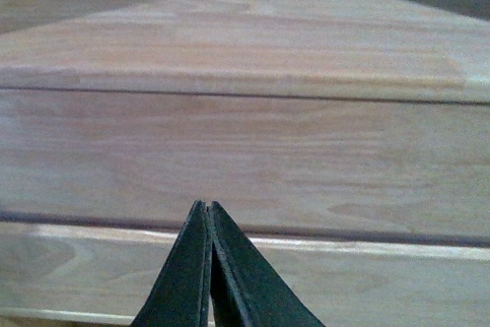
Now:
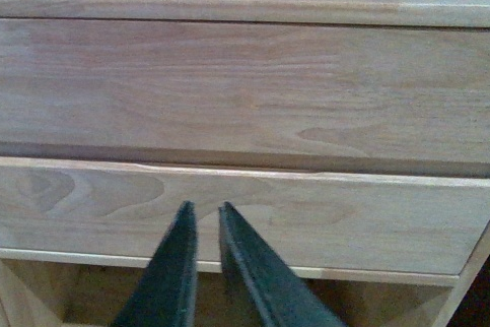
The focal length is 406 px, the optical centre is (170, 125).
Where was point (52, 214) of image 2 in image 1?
[50, 277]
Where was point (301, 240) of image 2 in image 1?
[326, 306]
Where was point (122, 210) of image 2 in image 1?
[128, 276]
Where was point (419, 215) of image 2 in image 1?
[462, 287]
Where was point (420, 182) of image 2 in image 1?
[467, 255]
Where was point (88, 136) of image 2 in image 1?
[89, 207]
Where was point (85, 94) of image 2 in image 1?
[84, 168]
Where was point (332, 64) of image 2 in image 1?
[376, 141]
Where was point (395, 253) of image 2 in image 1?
[430, 319]
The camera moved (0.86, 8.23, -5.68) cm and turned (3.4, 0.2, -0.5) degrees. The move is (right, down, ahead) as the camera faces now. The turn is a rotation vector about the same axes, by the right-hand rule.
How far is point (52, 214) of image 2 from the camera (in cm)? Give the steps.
In image 1: (50, 277)
Lens distortion: small
Without the rotation = (50, 277) rotated by (-3.4, -0.2, 0.5) degrees = (44, 304)
Shift in y = 304 - 214 = 90 px
Pixels from centre = 304 - 125 = 179 px
Depth = (focal length * move down - pixels from centre * move ahead) / shift = (406 * 8.23 - 179 * (-5.68)) / 90 = (3341.38 - (-1016.72)) / 90 = 4358.1 / 90 = 48.4 cm
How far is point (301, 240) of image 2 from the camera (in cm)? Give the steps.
In image 1: (326, 306)
Lens distortion: small
Without the rotation = (326, 306) rotated by (-3.4, -0.2, 0.5) degrees = (327, 337)
Shift in y = 337 - 240 = 97 px
Pixels from centre = 337 - 125 = 212 px
Depth = (focal length * move down - pixels from centre * move ahead) / shift = (406 * 8.23 - 212 * (-5.68)) / 97 = (3341.38 - (-1204.16)) / 97 = 4545.54 / 97 = 46.9 cm
